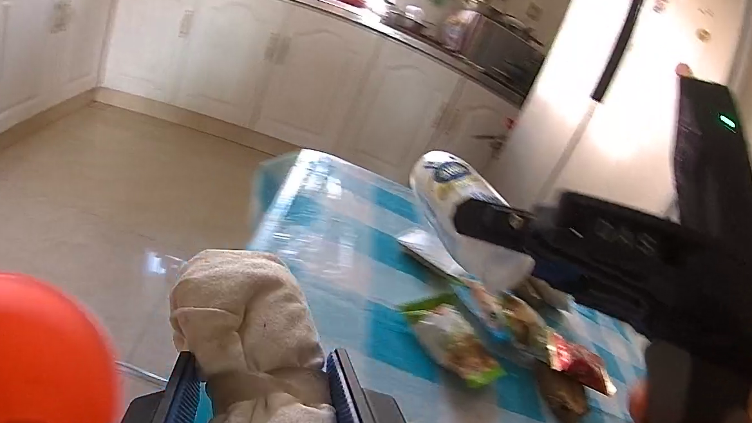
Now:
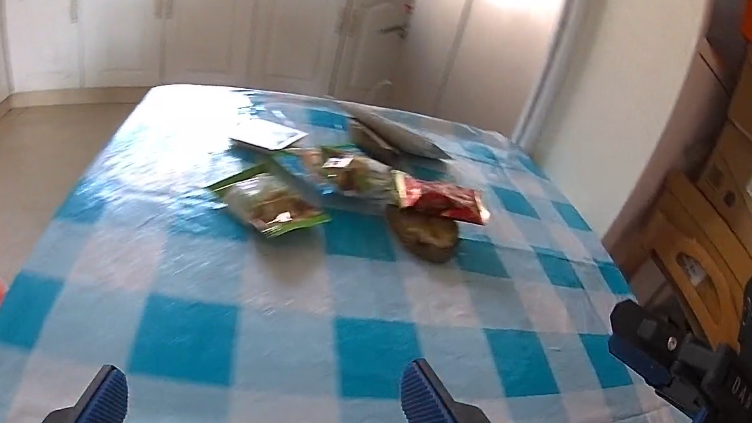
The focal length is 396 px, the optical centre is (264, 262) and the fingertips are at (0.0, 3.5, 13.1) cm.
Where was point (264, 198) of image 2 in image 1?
[458, 338]
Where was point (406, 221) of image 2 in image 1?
[556, 384]
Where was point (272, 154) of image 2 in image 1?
[448, 280]
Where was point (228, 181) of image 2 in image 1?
[418, 306]
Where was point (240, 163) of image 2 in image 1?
[414, 281]
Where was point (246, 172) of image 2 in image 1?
[433, 300]
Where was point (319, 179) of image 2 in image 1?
[488, 321]
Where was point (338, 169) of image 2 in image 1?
[518, 321]
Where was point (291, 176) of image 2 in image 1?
[471, 314]
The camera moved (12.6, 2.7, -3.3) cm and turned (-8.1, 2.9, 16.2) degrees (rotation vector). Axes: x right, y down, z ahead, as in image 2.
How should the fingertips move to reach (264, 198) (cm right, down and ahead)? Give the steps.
In image 1: (458, 338)
Lens distortion: too large to triangulate
Depth ~ 28.8 cm
Right of the camera = (x - centre x) * depth / focal length = (264 - 264) * 28.8 / 396 = 0.0 cm
Down from the camera = (y - centre y) * depth / focal length = (198 - 262) * 28.8 / 396 = -4.7 cm
Offset = (right, down, depth) - fingertips = (0.0, -4.7, 28.8) - (0.0, 3.5, 13.1) = (0.0, -8.2, 15.7) cm
If I closed now, would that point be between the fingertips? no
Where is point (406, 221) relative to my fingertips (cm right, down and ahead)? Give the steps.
In image 1: (556, 384)
Lens distortion: too large to triangulate
Depth ~ 30.0 cm
Right of the camera ~ 11.3 cm
Down from the camera ~ -3.2 cm
Offset = (right, down, depth) - fingertips = (11.3, -3.2, 30.0) - (0.0, 3.5, 13.1) = (11.3, -6.7, 16.9) cm
If I closed now, would that point be between the fingertips? no
